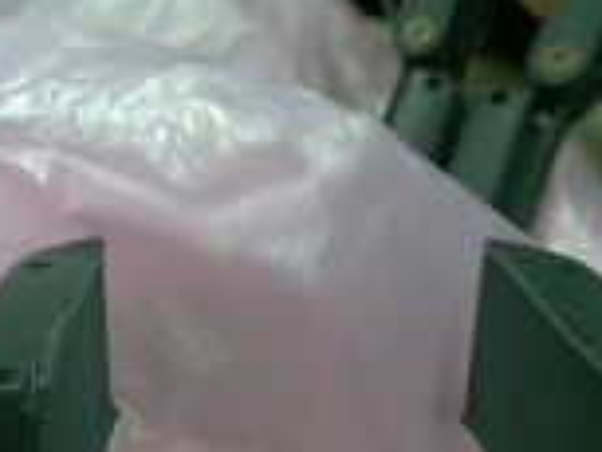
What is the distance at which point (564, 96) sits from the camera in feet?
0.527

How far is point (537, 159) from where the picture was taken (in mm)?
164

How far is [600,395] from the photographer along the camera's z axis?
0.082 m

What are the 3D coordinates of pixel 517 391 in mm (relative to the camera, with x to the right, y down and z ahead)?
(25, 19, 99)

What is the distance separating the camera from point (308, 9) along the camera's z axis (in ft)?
0.676

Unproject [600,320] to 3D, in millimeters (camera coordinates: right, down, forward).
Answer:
(31, 10, 91)

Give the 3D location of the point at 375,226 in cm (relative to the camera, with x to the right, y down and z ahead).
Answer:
(1.2, 0.0, 14.3)

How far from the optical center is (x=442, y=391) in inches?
5.76

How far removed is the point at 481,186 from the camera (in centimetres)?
16.4

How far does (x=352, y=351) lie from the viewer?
0.461ft

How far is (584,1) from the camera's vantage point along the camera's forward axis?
0.159 metres

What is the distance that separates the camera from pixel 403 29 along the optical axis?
17.6 cm
